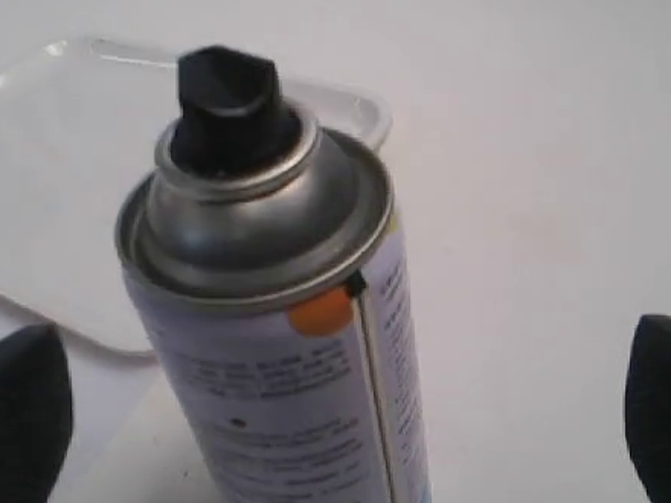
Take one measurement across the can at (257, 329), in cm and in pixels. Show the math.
Real span ≈ 5.4 cm
Edge pixels: (158, 354), (409, 292)
Span in the image = √((409 - 158)² + (354 - 292)²) = 259 px
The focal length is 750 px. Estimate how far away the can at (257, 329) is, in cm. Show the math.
Distance from the camera = focal length · real span / span in the image = 750 · 5.4 / 259 = 15.6 cm
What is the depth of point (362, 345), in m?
0.15
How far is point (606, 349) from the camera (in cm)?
28.5
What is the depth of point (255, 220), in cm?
13.6
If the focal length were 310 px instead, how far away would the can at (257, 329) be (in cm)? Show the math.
Distance from the camera = focal length · real span / span in the image = 310 · 5.4 / 259 = 6.5 cm
